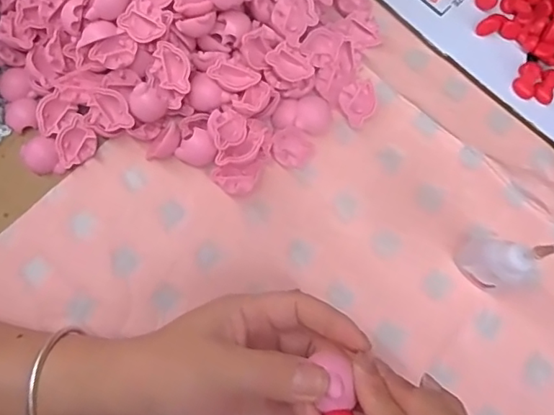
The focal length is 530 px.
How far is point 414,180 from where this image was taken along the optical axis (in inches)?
15.73

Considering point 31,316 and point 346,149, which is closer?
point 31,316

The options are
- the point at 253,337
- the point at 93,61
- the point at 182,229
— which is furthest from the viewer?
the point at 182,229

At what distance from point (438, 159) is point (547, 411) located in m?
0.17

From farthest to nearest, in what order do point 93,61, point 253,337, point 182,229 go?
point 182,229 → point 93,61 → point 253,337

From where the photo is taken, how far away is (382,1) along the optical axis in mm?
415

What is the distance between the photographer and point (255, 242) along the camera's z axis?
37.5 cm

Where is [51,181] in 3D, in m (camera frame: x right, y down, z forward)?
(-0.163, -0.020, 0.365)

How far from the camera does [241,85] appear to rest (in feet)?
1.19

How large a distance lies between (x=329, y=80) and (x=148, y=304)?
0.20 m

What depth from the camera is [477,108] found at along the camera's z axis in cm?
41.8

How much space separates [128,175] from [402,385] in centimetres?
21.9

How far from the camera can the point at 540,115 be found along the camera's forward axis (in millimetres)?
412

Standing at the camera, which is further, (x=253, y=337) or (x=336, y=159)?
(x=336, y=159)

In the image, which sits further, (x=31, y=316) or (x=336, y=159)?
(x=336, y=159)

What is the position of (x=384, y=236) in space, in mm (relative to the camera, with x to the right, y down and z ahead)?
(72, 16, 391)

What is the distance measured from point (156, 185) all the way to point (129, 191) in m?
0.02

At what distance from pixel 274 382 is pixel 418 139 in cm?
21.7

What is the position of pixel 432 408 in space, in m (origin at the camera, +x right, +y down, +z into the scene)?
(0.067, 0.086, 0.264)

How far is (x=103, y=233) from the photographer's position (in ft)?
1.19

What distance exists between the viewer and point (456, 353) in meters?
0.39

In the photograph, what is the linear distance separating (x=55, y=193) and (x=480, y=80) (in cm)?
32.9

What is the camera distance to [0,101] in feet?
1.25
